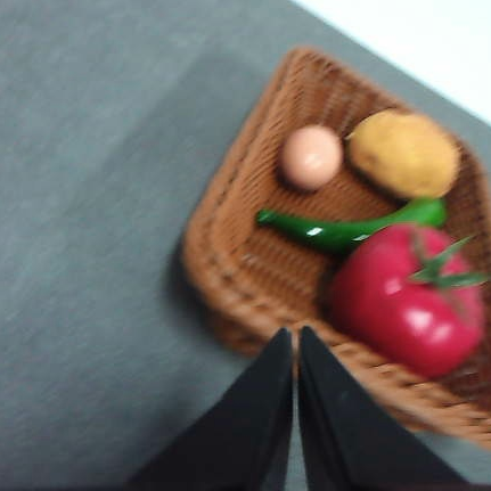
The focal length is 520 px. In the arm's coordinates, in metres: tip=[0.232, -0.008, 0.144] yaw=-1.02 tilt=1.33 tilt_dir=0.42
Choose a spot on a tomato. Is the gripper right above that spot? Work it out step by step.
Tomato: at (407, 307)
Where the gripper would land: below the picture
Gap right in the picture ≈ 0.086 m
Gap up in the picture ≈ 0.093 m
Picture right, in the arm's axes = (cos(yaw), sin(yaw)) = (cos(-1.02), sin(-1.02)) = (0.523, -0.852)
Picture up, in the arm's axes = (-sin(yaw), cos(yaw)) = (0.852, 0.523)
Move = gap right × picture right + gap up × picture up = 0.086 × (0.523, -0.852) + 0.093 × (0.852, 0.523) = (0.124, -0.025) m
New position = tip + move = (0.232, -0.008) + (0.124, -0.025) = (0.356, -0.033) m
Length of the move = √(0.124² + (-0.025)²) = 0.126 m
Lined up (within 0.02 m)? 0.126 ≥ 0.02, so no
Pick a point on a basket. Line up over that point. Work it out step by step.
Basket: at (236, 275)
Where the gripper would land: below the picture
Gap right in the picture ≈ 0.003 m
Gap up in the picture ≈ 0.083 m
Picture right, in the arm's axes = (cos(yaw), sin(yaw)) = (cos(-1.02), sin(-1.02)) = (0.523, -0.852)
Picture up, in the arm's axes = (-sin(yaw), cos(yaw)) = (0.852, 0.523)
Move = gap right × picture right + gap up × picture up = 0.003 × (0.523, -0.852) + 0.083 × (0.852, 0.523) = (0.072, 0.041) m
New position = tip + move = (0.232, -0.008) + (0.072, 0.041) = (0.304, 0.033) m
Length of the move = √(0.072² + 0.041²) = 0.083 m
Lined up already (within 0.02 m)? 0.083 ≥ 0.02, so no
